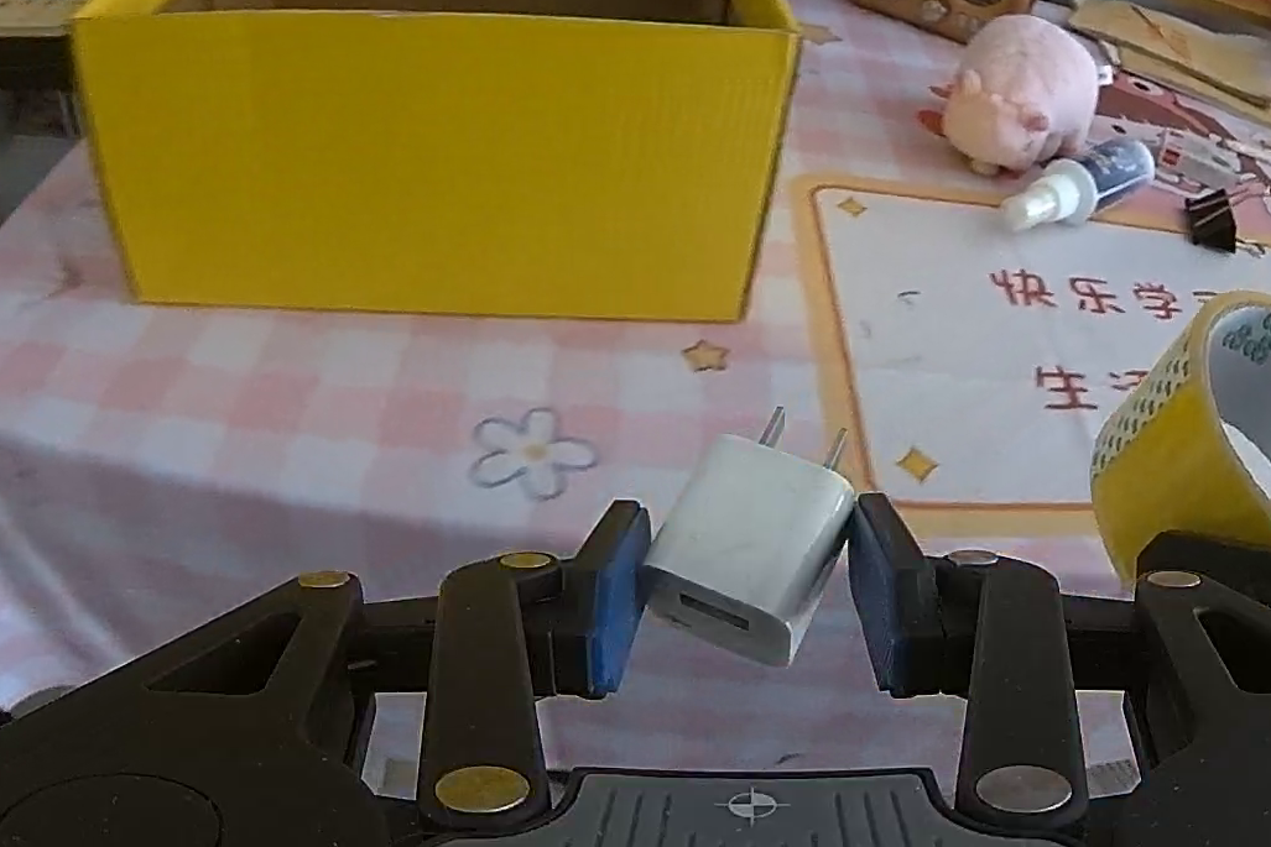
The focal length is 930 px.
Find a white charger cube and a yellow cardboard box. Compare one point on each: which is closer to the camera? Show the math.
White charger cube: pixel (743, 555), depth ≈ 13.3 cm
Yellow cardboard box: pixel (379, 87), depth ≈ 26.3 cm
Depths: 13.3 < 26.3
Closer to the camera: white charger cube
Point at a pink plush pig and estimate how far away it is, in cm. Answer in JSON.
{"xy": [1025, 87], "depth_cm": 44.3}
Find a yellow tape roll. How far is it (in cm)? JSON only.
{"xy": [1259, 366], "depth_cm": 21.6}
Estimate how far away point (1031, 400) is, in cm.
34.6
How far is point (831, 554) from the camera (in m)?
0.137
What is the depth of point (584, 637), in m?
0.097
